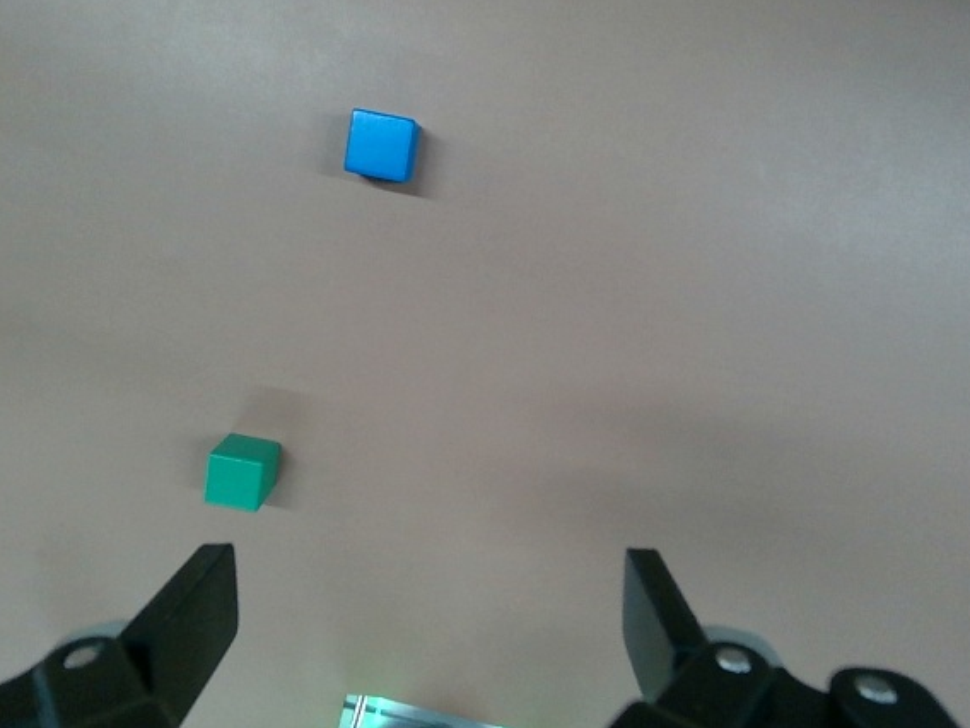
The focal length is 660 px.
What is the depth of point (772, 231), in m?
0.586
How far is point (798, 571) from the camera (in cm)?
65.2
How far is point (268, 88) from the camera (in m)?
0.564
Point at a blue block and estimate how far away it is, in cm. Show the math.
Location: (383, 140)
Endpoints: (349, 140), (416, 152)
Size in pixels = sqrt((416 - 349)^2 + (152 - 140)^2) = 68 px
Actual size: about 5.4 cm
Distance from the camera = focal length * actual size / size in pixels = 660 * 5.4 / 68 = 52.4 cm
